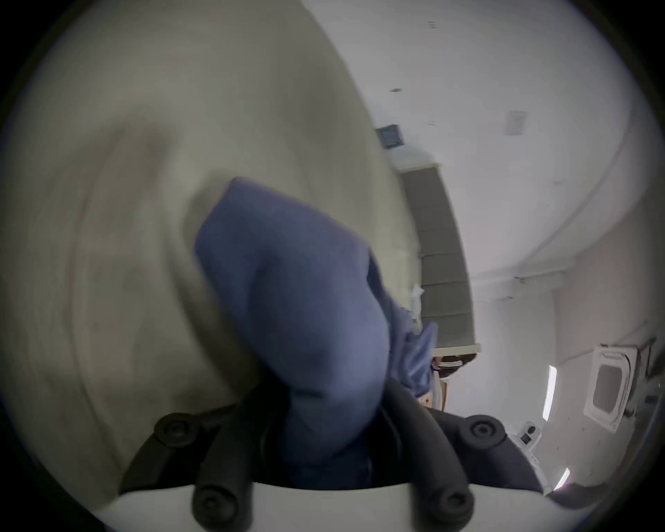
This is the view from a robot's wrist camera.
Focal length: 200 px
What's the distance from my viewpoint to the spot at pixel 434,220?
(A) 40.2 inches
(B) 25.6 inches
A
Tell me how far into the scene the spot at pixel 501,295 sits, measured from the camera.
(A) 70.0 inches
(B) 110.9 inches
B
Which has the larger distance to the camera, the spot at pixel 477,211 or the spot at pixel 383,108?
(A) the spot at pixel 477,211
(B) the spot at pixel 383,108
A
Please tell me whether the spot at pixel 392,152 or the spot at pixel 440,114 is farther from the camera.
(A) the spot at pixel 392,152
(B) the spot at pixel 440,114
A
How far apart are the spot at pixel 383,108 and the spot at pixel 484,233 in real space, point to point?
(A) 9.6 inches
(B) 41.2 inches
(C) 85.4 inches
(D) 19.8 inches
C
The spot at pixel 477,211 to the spot at pixel 434,220, how far?
(A) 84.5 inches
(B) 46.0 inches
B
Give an estimate of the distance between the spot at pixel 501,295 and the spot at pixel 392,152.
(A) 295.4 inches
(B) 630.5 inches
(C) 138.4 inches
C
What's the camera depth reading for the spot at pixel 484,233?
(A) 81.6 inches
(B) 312.5 inches
(C) 41.7 inches
(D) 159.7 inches
A
